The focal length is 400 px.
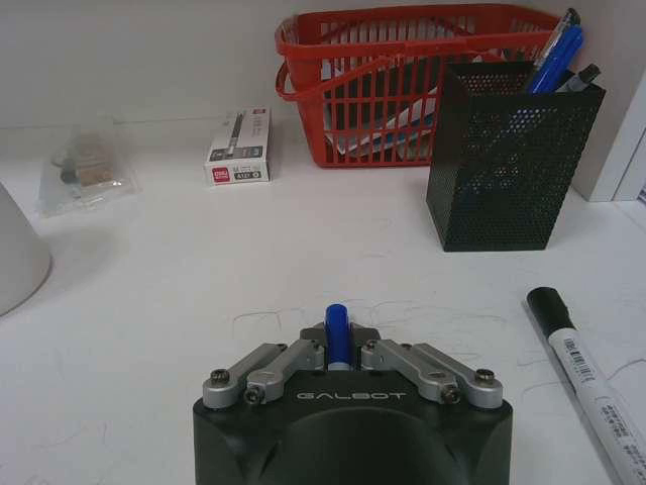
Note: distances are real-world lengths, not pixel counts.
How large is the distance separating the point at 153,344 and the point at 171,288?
0.046 metres

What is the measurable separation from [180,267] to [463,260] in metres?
0.200

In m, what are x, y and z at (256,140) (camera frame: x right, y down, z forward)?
(-0.061, -0.105, 0.397)

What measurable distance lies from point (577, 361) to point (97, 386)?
0.244 m

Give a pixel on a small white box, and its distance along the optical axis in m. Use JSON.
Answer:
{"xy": [240, 148], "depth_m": 0.385}

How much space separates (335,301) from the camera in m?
0.248

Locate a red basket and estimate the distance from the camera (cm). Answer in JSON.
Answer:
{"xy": [373, 96], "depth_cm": 32.7}

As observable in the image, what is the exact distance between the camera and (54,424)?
19.2 centimetres

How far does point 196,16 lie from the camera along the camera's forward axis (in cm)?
45.0

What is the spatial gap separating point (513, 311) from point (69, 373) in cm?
25.6

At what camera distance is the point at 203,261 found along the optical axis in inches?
11.29

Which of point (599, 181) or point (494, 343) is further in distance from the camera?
point (599, 181)

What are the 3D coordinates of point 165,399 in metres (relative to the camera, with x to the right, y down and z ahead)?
(-0.078, 0.079, 0.200)

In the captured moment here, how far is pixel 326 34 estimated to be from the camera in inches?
17.47

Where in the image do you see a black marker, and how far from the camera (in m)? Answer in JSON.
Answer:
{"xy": [588, 372], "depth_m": 0.184}

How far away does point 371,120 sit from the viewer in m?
0.345

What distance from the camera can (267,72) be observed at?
0.486m

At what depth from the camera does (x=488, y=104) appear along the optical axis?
215 mm

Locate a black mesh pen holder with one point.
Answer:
[513,166]

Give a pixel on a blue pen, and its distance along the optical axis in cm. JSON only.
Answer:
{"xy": [336, 329], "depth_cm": 19.9}

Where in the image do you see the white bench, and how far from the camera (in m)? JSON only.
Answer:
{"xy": [151, 332], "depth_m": 0.236}

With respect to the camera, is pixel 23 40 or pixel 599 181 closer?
pixel 599 181

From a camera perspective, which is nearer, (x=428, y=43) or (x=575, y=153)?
(x=575, y=153)
